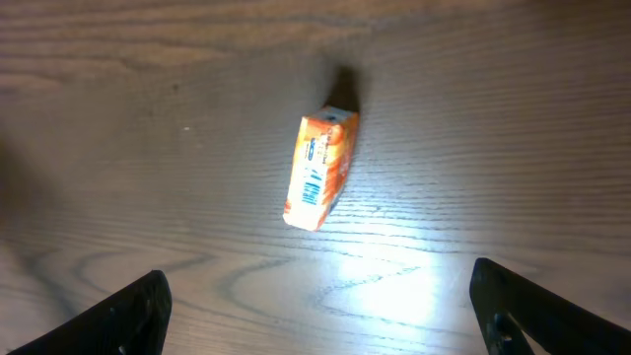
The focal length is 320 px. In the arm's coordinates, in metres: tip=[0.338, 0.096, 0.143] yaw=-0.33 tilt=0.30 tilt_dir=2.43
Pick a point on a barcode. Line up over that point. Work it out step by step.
Barcode: at (314, 178)
Going straight down, the gripper lands at: (371, 160)
Gap right in the picture ≈ -0.028 m
Gap up in the picture ≈ 0.000 m
Picture right, in the arm's axes = (cos(yaw), sin(yaw)) = (cos(-0.33), sin(-0.33)) = (0.946, -0.324)
Picture up, in the arm's axes = (-sin(yaw), cos(yaw)) = (0.324, 0.946)
Move = gap right × picture right + gap up × picture up = -0.028 × (0.946, -0.324) + 0.000 × (0.324, 0.946) = (-0.026, 0.009) m
Target = tip + move = (0.338, 0.096) + (-0.026, 0.009) = (0.312, 0.105) m
Distance to move = √((-0.026)² + 0.009²) = 0.028 m
Lined up already (within 0.02 m)? 0.028 ≥ 0.02, so no
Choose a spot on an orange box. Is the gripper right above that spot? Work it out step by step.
Orange box: at (327, 133)
Going straight down, the gripper lands at: (371, 160)
Gap right in the picture ≈ -0.020 m
Gap up in the picture ≈ 0.029 m
Picture right, in the arm's axes = (cos(yaw), sin(yaw)) = (cos(-0.33), sin(-0.33)) = (0.946, -0.324)
Picture up, in the arm's axes = (-sin(yaw), cos(yaw)) = (0.324, 0.946)
Move = gap right × picture right + gap up × picture up = -0.020 × (0.946, -0.324) + 0.029 × (0.324, 0.946) = (-0.010, 0.034) m
Target = tip + move = (0.338, 0.096) + (-0.010, 0.034) = (0.328, 0.130) m
Distance to move = √((-0.010)² + 0.034²) = 0.035 m
Lined up (within 0.02 m)? 0.035 ≥ 0.02, so no
